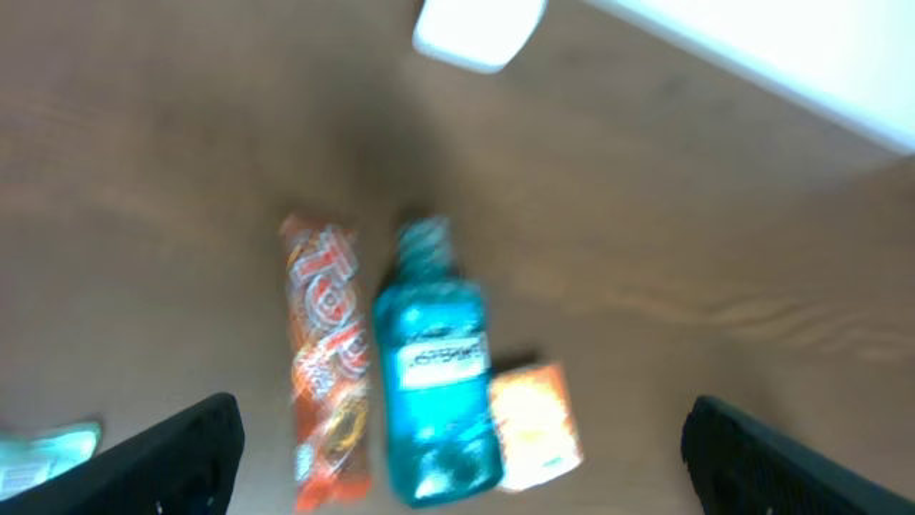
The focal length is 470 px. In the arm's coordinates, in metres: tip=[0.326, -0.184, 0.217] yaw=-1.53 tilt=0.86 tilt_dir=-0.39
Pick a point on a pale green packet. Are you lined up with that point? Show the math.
Pale green packet: pixel (36, 458)
Where the gripper would land if it went straight down: (309, 408)
Error right in the image ≈ -0.124 m
Error up in the image ≈ -0.024 m
Image right, in the arm's axes = (cos(yaw), sin(yaw)) = (cos(-1.53), sin(-1.53)) = (0.041, -0.999)
Image up, in the arm's axes = (-sin(yaw), cos(yaw)) = (0.999, 0.041)
Move = error right * image right + error up * image up = -0.124 * (0.041, -0.999) + (-0.024) * (0.999, 0.041) = (-0.029, 0.123) m
Goal = tip + move = (0.326, -0.184) + (-0.029, 0.123) = (0.297, -0.061) m
Length of the move = sqrt((-0.029)^2 + 0.123^2) = 0.126 m
Lined up (within 0.02 m)? 0.126 >= 0.02, so no
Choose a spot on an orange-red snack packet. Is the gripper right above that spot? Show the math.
Orange-red snack packet: pixel (325, 316)
Where the gripper would land if it went straight down: (309, 408)
Error right in the image ≈ 0.004 m
Error up in the image ≈ 0.053 m
Image right, in the arm's axes = (cos(yaw), sin(yaw)) = (cos(-1.53), sin(-1.53)) = (0.041, -0.999)
Image up, in the arm's axes = (-sin(yaw), cos(yaw)) = (0.999, 0.041)
Move = error right * image right + error up * image up = 0.004 * (0.041, -0.999) + 0.053 * (0.999, 0.041) = (0.053, -0.002) m
Goal = tip + move = (0.326, -0.184) + (0.053, -0.002) = (0.379, -0.186) m
Length of the move = sqrt(0.053^2 + (-0.002)^2) = 0.053 m
Lined up (within 0.02 m)? 0.053 >= 0.02, so no
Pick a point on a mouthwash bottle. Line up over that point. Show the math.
Mouthwash bottle: pixel (431, 309)
Where the gripper would land if it went straight down: (309, 408)
Error right in the image ≈ 0.069 m
Error up in the image ≈ 0.061 m
Image right, in the arm's axes = (cos(yaw), sin(yaw)) = (cos(-1.53), sin(-1.53)) = (0.041, -0.999)
Image up, in the arm's axes = (-sin(yaw), cos(yaw)) = (0.999, 0.041)
Move = error right * image right + error up * image up = 0.069 * (0.041, -0.999) + 0.061 * (0.999, 0.041) = (0.064, -0.066) m
Goal = tip + move = (0.326, -0.184) + (0.064, -0.066) = (0.390, -0.250) m
Length of the move = sqrt(0.064^2 + (-0.066)^2) = 0.092 m
Already lined up (within 0.02 m)? 0.092 >= 0.02, so no
